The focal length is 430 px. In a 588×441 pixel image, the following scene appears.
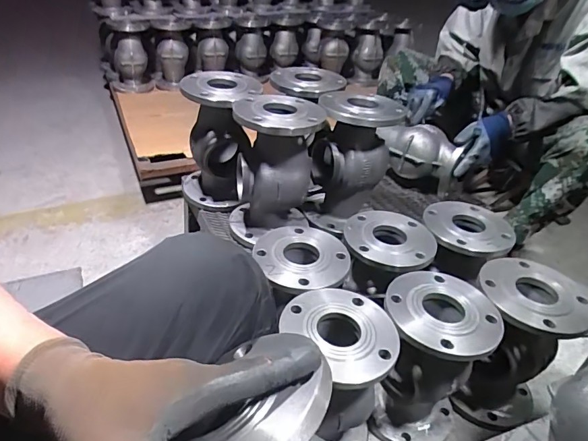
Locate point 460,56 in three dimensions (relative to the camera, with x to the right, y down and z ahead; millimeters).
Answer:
(515, -512, 1382)

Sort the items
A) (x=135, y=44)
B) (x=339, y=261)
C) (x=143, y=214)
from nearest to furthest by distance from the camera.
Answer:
(x=339, y=261)
(x=143, y=214)
(x=135, y=44)

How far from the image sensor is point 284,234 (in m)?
0.832

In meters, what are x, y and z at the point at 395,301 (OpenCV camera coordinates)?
(0.166, 0.133, 0.723)

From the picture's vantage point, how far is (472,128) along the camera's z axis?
104.9 centimetres

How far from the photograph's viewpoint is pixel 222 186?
3.316 feet

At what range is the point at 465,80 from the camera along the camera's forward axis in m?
1.353

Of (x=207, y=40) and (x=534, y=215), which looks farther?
(x=207, y=40)

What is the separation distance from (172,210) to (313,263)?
725 millimetres

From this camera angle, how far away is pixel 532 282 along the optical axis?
790 mm

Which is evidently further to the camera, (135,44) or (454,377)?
(135,44)

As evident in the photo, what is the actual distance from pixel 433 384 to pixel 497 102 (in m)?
0.953

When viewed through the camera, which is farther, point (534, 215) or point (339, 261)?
point (534, 215)

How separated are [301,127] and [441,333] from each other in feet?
1.374

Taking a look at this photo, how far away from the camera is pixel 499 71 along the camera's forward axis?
1280 millimetres

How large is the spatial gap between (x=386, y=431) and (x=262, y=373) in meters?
0.625

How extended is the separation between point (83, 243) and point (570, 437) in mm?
1161

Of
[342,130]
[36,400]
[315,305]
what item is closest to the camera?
[36,400]

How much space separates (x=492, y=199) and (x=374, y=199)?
0.663 metres

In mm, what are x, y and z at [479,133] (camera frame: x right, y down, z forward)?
(437, -207, 1053)

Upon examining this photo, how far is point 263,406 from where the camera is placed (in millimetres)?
293

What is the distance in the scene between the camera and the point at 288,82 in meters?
1.005

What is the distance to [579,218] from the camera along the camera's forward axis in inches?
58.81
